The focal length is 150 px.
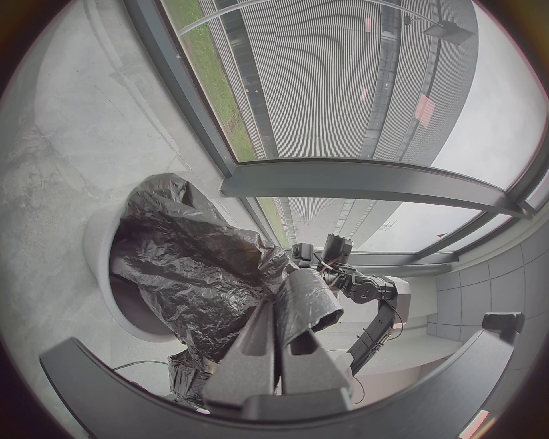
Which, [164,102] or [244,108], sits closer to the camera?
[164,102]

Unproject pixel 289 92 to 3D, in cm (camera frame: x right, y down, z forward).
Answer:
(4.5, -39.8, 36.7)

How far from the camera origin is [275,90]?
1.201 ft

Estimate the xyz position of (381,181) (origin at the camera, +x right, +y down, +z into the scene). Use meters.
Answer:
(0.433, -0.159, 0.514)

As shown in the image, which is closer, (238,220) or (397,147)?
(397,147)

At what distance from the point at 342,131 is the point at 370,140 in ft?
0.40

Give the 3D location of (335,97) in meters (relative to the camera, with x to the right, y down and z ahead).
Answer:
(0.190, -0.382, 0.356)

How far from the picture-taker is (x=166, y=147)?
0.35 meters

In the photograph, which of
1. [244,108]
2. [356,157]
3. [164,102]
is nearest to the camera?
[164,102]

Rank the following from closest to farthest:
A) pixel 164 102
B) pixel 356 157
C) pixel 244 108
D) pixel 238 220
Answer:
pixel 164 102, pixel 244 108, pixel 356 157, pixel 238 220

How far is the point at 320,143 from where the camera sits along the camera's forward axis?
52.5 centimetres

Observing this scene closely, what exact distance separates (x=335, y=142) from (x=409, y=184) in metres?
0.37

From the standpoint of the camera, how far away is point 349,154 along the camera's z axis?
54.9 cm

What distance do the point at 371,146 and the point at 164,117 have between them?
73.3cm

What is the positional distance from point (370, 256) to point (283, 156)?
181.4 cm

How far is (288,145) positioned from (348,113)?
257 mm

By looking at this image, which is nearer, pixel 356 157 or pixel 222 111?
pixel 222 111

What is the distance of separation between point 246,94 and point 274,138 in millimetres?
200

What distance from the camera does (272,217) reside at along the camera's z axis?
1192mm

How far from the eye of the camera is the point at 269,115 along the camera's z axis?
452 millimetres

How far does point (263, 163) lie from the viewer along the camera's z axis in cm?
64.8

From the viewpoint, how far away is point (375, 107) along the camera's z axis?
0.35m

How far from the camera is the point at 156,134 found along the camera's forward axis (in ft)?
1.01
